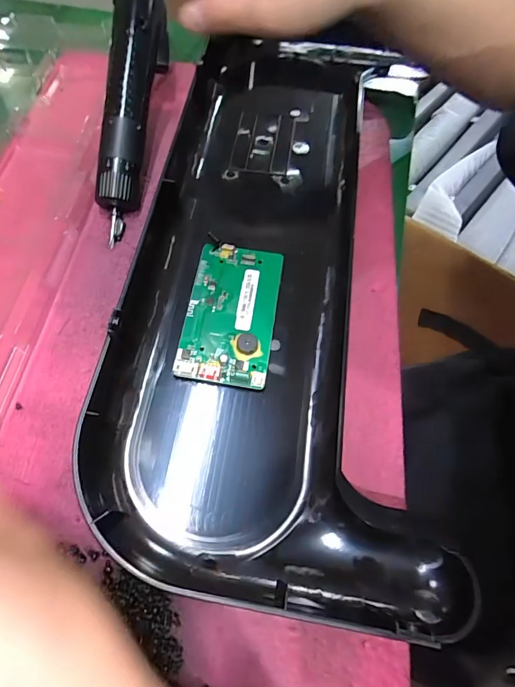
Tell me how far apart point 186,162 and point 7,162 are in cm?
15.6

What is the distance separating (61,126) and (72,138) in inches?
0.94

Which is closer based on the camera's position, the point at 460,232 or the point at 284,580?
the point at 284,580

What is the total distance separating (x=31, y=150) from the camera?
35.4cm

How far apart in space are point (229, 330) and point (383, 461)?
127 millimetres

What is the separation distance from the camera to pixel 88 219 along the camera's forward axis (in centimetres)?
32.3

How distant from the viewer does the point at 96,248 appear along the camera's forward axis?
31.3 centimetres

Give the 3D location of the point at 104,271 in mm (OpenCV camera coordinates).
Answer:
(-117, -55, 304)

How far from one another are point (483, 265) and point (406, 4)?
17.35 inches

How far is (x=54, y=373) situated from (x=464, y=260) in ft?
1.987

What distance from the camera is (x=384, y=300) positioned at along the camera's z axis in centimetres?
30.8

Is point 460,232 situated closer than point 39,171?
No

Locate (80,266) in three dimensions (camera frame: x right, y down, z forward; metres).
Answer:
(-0.136, -0.059, 0.304)

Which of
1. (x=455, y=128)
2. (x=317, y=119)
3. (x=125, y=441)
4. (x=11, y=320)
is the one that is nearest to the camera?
(x=125, y=441)

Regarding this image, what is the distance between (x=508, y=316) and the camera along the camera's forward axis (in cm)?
62.2

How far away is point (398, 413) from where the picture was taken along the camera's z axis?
0.892 ft

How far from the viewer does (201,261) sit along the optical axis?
0.994 feet

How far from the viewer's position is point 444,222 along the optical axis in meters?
0.742

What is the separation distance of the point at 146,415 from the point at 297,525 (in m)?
0.112

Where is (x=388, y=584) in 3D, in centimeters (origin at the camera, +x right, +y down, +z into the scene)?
(6.6, 12.3, 21.7)

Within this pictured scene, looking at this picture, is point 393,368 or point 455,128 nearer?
point 393,368

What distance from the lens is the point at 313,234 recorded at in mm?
474

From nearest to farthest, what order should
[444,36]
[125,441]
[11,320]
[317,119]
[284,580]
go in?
[284,580] < [125,441] < [11,320] < [444,36] < [317,119]
